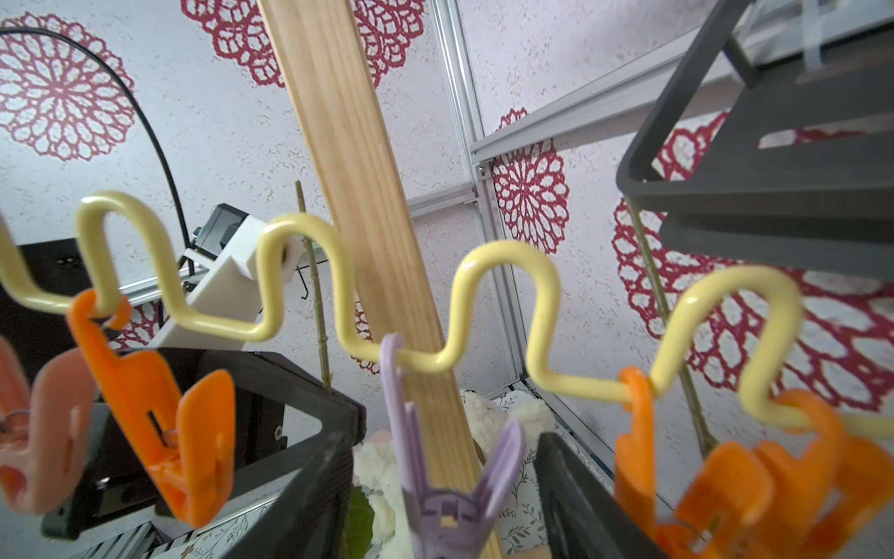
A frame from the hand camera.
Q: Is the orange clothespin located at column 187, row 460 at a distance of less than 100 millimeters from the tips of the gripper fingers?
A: Yes.
